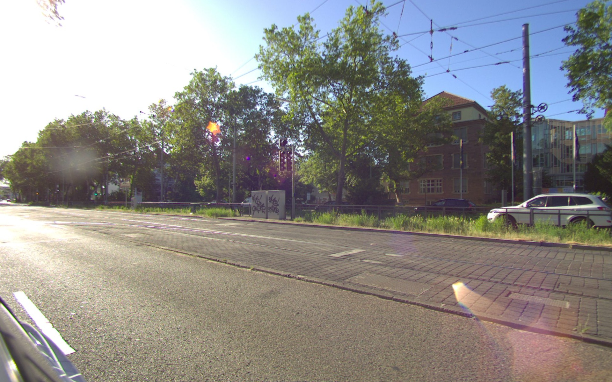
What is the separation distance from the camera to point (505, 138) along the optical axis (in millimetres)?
40956

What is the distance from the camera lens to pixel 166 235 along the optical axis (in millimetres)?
10808

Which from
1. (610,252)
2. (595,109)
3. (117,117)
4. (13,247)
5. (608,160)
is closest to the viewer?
(610,252)

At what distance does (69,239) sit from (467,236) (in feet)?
41.7

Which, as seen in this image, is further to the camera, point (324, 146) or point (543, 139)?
point (543, 139)

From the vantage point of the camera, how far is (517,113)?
136ft

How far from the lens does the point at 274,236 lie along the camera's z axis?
10837 millimetres

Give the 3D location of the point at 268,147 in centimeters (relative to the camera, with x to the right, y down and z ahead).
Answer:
(-353, -441, 3422)

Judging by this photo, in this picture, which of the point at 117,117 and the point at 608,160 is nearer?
the point at 608,160

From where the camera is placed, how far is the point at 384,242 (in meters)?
9.29

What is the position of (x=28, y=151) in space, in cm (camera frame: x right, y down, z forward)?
(-6024, -824, 7014)

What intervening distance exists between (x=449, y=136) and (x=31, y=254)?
59101mm

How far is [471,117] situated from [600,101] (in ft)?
112

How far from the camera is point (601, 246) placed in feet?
26.5

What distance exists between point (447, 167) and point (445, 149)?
10.6 ft

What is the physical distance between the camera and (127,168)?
6048 cm

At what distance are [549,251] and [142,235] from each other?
12.1m

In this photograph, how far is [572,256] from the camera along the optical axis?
7129 millimetres

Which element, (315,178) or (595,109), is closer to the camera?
(595,109)

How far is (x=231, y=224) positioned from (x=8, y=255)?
9028mm

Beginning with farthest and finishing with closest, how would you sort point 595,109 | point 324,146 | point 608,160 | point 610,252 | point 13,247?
point 608,160
point 324,146
point 595,109
point 13,247
point 610,252

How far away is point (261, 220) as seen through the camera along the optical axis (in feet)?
56.4

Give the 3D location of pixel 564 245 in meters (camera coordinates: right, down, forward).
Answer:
(7.15, 1.46, 8.63)
